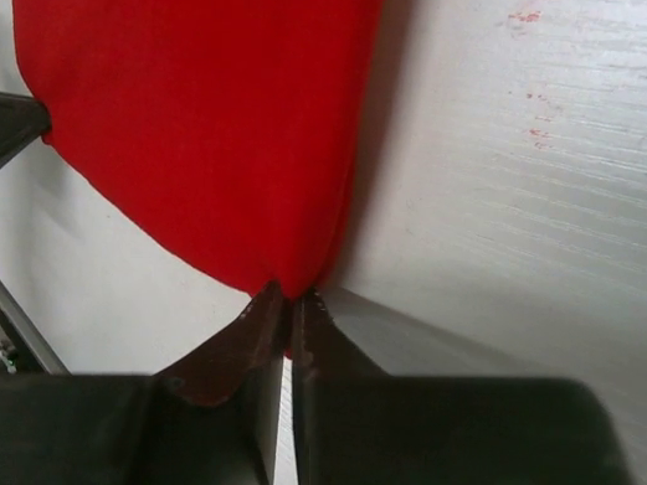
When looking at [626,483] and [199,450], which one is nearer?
[626,483]

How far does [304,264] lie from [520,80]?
0.073 m

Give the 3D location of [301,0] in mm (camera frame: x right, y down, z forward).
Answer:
(-6, -60, 119)

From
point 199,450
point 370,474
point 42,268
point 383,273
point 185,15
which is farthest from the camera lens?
point 42,268

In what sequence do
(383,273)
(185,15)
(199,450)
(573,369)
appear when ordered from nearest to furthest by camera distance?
(199,450) → (573,369) → (383,273) → (185,15)

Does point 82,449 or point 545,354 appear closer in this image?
point 82,449

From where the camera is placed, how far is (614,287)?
0.305 feet

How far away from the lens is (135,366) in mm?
290

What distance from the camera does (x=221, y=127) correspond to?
0.157m

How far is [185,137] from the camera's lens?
6.80 inches

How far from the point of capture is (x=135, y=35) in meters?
0.179

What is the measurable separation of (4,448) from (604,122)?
9.7 centimetres

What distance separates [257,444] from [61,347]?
399mm

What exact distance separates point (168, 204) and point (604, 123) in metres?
0.155

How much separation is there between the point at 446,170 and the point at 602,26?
0.040 meters

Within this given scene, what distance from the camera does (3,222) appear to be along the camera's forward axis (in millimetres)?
448

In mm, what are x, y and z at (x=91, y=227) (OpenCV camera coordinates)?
(-137, -9, 282)

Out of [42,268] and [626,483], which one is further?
[42,268]

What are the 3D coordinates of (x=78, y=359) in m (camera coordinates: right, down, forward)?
(-0.195, 0.093, 0.379)

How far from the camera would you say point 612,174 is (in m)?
0.088

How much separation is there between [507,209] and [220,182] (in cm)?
9.5

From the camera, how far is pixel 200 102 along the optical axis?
16.2 cm

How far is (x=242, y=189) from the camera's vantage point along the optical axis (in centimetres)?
15.5
